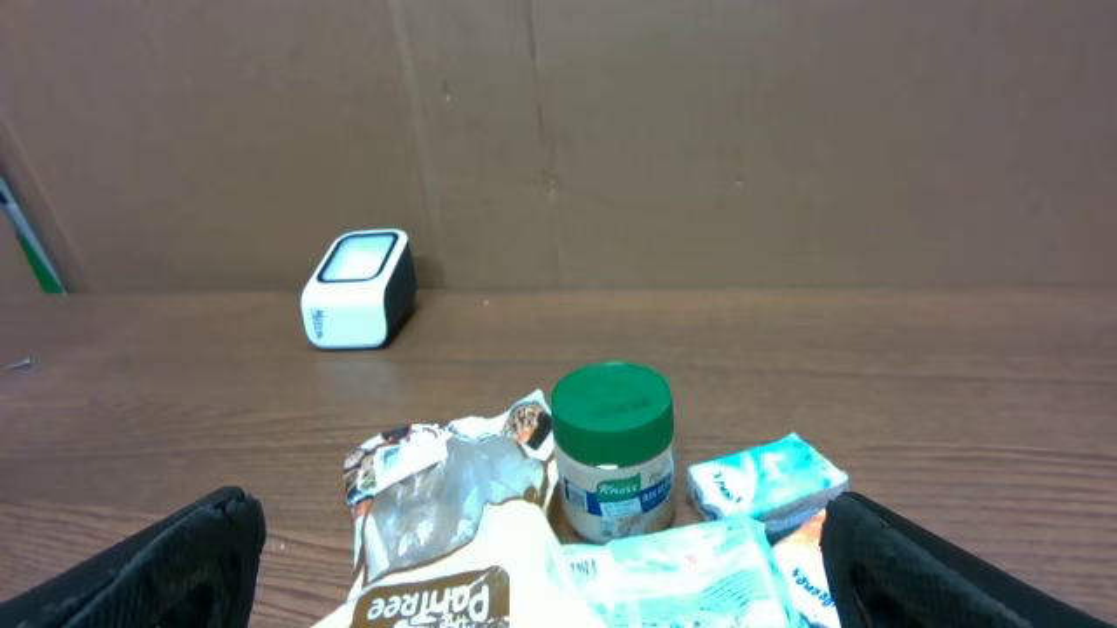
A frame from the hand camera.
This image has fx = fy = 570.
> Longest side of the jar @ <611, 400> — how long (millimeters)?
Looks like 92 mm.
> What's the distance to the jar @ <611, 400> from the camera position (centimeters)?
I'd estimate 30 cm.
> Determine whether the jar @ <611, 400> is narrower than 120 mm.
yes
